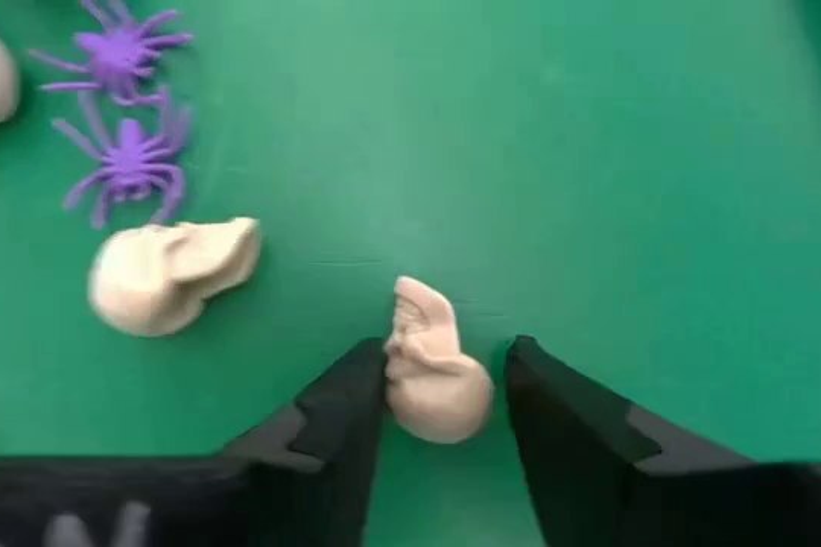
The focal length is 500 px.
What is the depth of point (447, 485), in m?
0.111
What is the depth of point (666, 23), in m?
0.135
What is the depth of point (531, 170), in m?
0.125
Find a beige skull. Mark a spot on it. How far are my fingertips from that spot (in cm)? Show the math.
Where the fingertips would meet: pixel (447, 359), depth ≈ 10.9 cm
Beige skull: pixel (432, 373), depth ≈ 10.4 cm
Ahead = object depth - fingertip depth = 10.4 - 10.9 = -0.5 cm
Right of the fingertips ≈ -0.3 cm
Down from the fingertips ≈ 0.2 cm
Distance = √(ahead² + right² + down²) = √((-0.5)² + (-0.3)² + 0.2²) = 0.6 cm
